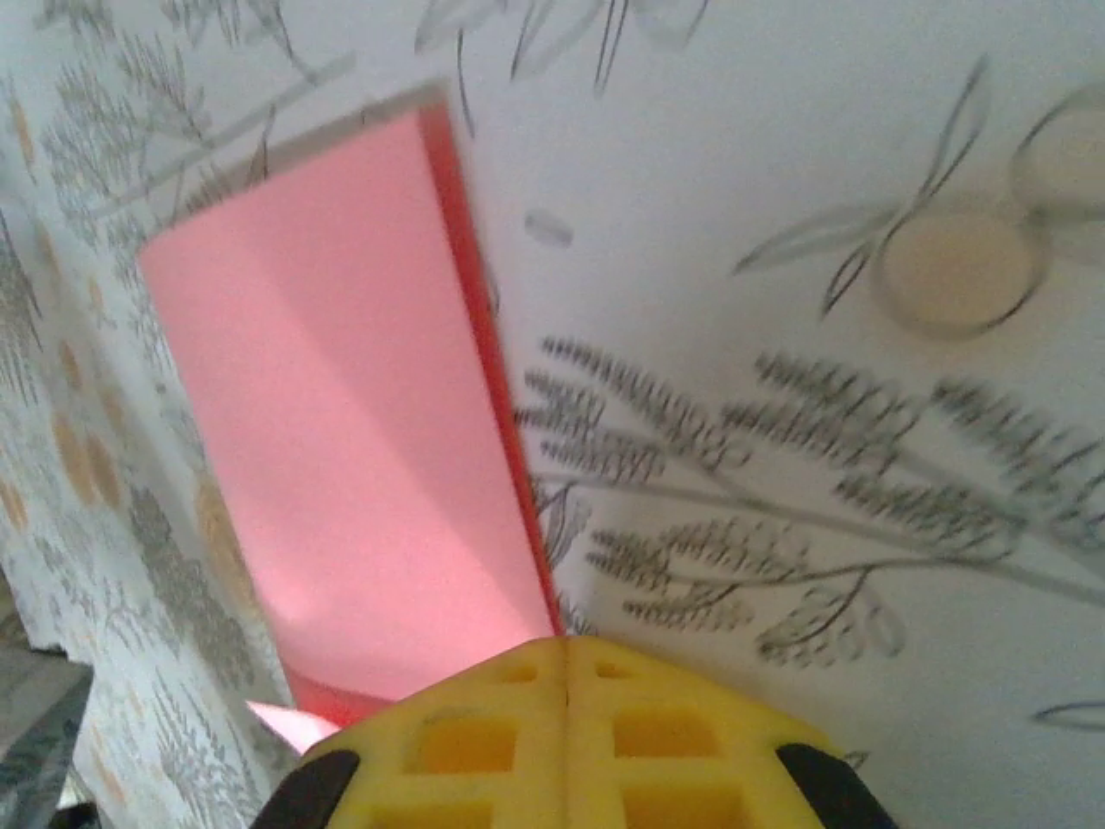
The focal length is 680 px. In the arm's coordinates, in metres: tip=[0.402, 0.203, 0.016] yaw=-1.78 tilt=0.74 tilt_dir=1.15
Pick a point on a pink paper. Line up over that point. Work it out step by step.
Pink paper: at (308, 297)
Where the gripper would land: (582, 658)
Offset right in the picture ≈ -0.057 m
Offset up in the picture ≈ 0.047 m
Picture right, in the arm's axes = (cos(yaw), sin(yaw)) = (cos(-1.78), sin(-1.78)) = (-0.208, -0.978)
Picture up, in the arm's axes = (-sin(yaw), cos(yaw)) = (0.978, -0.208)
Move = offset right * picture right + offset up * picture up = -0.057 * (-0.208, -0.978) + 0.047 * (0.978, -0.208) = (0.058, 0.046) m
New position = tip + move = (0.402, 0.203) + (0.058, 0.046) = (0.460, 0.249) m
Distance to move = sqrt(0.058^2 + 0.046^2) = 0.074 m
Lined up before the move (within 0.02 m)? 0.074 >= 0.02, so no
